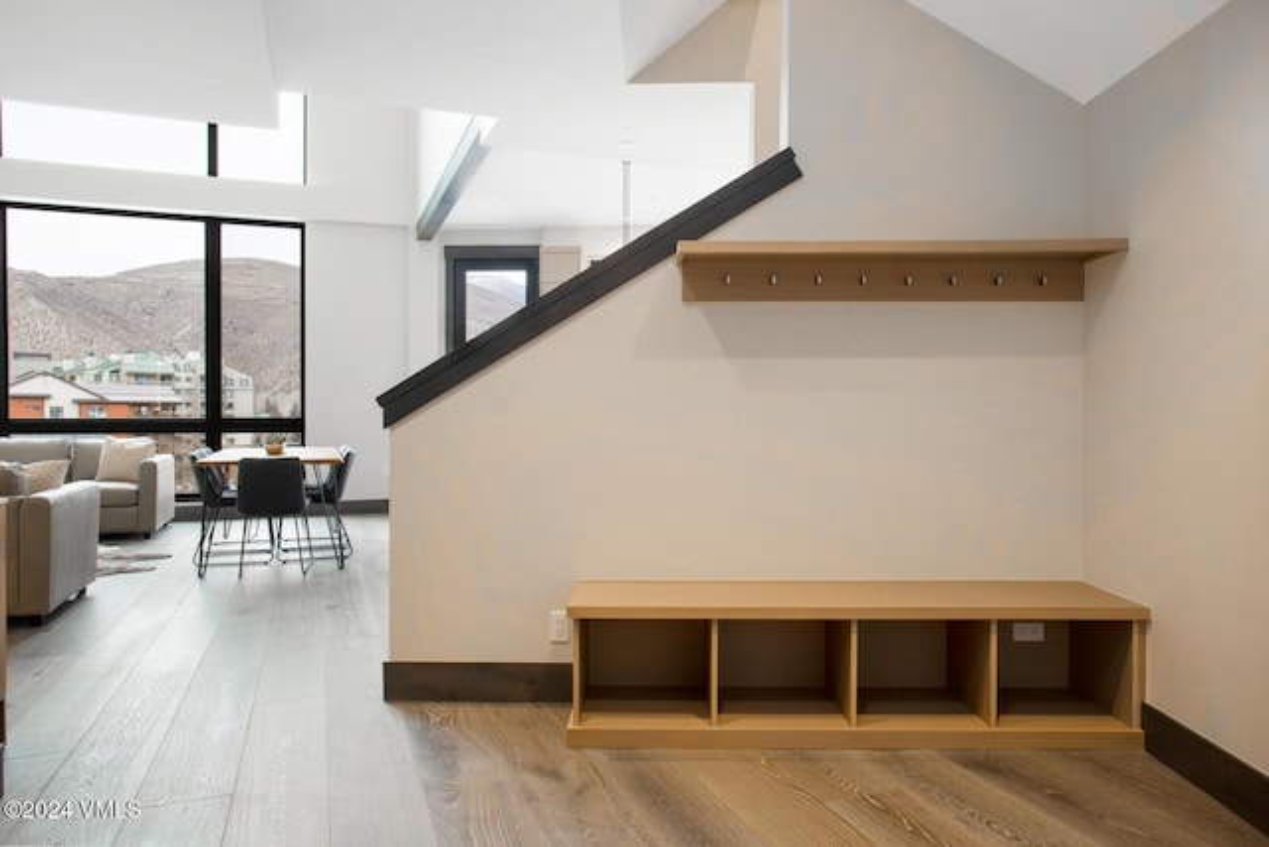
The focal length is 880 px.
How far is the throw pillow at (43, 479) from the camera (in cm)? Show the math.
Edges: (22, 469), (70, 461)
Actual size ≈ 26.6 cm
Size in the image = √((70 - 22)² + (469 - 461)²) = 49 px
Depth = focal length · actual size / size in the image = 880 · 26.6 / 49 = 477.7 cm
